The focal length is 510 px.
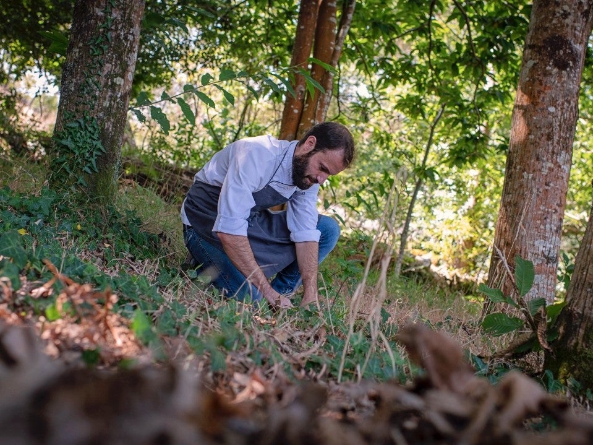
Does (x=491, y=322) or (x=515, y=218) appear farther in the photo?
(x=515, y=218)

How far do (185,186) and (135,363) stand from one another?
5705 mm

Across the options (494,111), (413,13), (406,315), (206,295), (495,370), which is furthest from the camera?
(494,111)

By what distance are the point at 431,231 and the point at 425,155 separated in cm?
374

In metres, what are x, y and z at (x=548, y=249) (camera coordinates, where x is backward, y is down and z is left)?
(-4.08, 0.22, -2.05)

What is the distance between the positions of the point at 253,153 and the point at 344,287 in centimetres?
177

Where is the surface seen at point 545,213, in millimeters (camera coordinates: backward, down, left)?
(-4066, -70, -2010)

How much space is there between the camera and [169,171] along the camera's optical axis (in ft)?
23.0

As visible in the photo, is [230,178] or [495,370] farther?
[230,178]

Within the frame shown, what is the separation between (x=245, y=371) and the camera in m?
1.80

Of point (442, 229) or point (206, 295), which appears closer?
point (206, 295)

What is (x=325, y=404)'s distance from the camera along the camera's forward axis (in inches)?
57.9

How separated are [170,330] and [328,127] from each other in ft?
6.68

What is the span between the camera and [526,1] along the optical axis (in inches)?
274

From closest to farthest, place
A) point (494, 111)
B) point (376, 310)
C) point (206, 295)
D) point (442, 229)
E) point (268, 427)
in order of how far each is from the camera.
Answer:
1. point (268, 427)
2. point (376, 310)
3. point (206, 295)
4. point (494, 111)
5. point (442, 229)

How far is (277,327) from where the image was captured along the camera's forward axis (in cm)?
245

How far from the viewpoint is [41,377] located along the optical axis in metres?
1.00

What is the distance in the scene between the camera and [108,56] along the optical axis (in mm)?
3685

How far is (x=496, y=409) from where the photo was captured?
50.3 inches

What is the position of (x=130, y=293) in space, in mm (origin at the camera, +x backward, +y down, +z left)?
(-2200, 301, 708)

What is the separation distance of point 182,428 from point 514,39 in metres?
6.54

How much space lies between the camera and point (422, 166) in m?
6.97

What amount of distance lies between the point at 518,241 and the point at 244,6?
5296 mm
